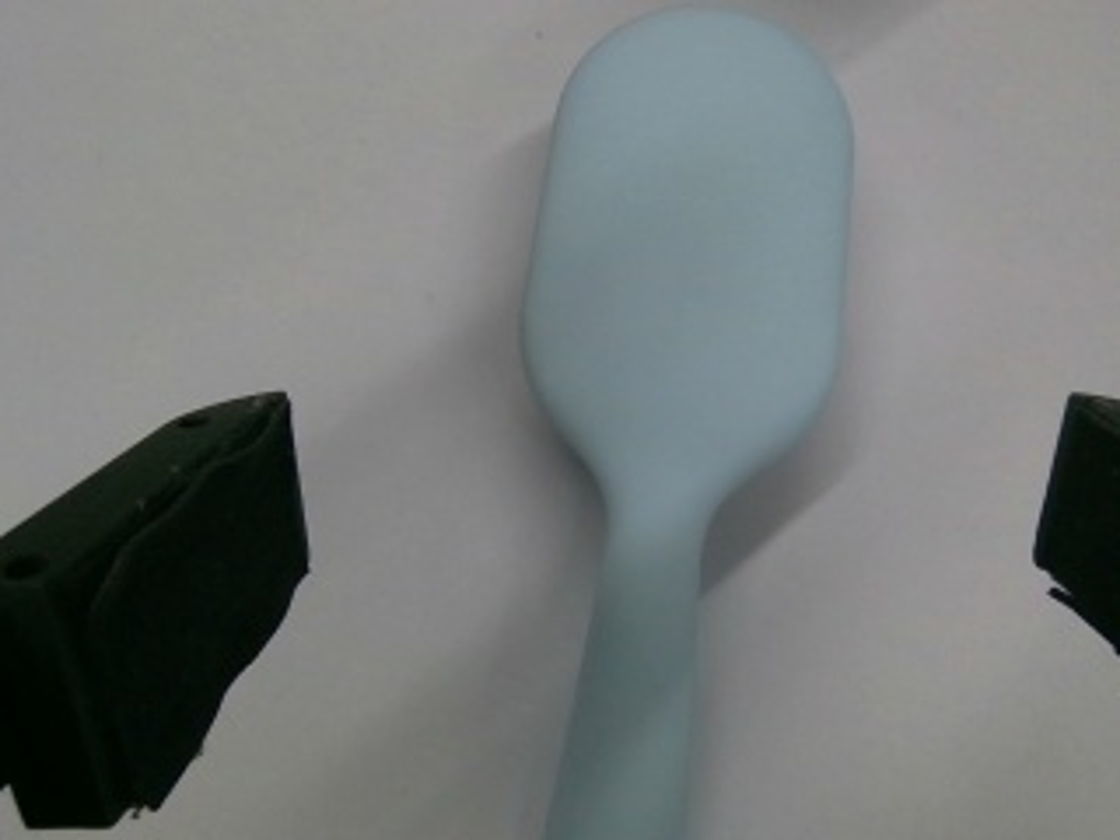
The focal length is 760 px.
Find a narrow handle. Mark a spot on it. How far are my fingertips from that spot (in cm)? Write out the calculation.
Where the fingertips would meet: at (690, 433), depth ≈ 11.2 cm
Narrow handle: at (621, 796), depth ≈ 14.3 cm
Ahead = object depth - fingertip depth = 14.3 - 11.2 = 3.1 cm
Right of the fingertips ≈ -1.0 cm
Down from the fingertips ≈ 6.9 cm
Distance = sqrt(ahead^2 + right^2 + down^2) = sqrt(3.1^2 + (-1.0)^2 + 6.9^2) = 7.6 cm
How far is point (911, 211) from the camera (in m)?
0.223
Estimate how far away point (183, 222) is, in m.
0.207
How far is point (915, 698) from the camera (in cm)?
17.8
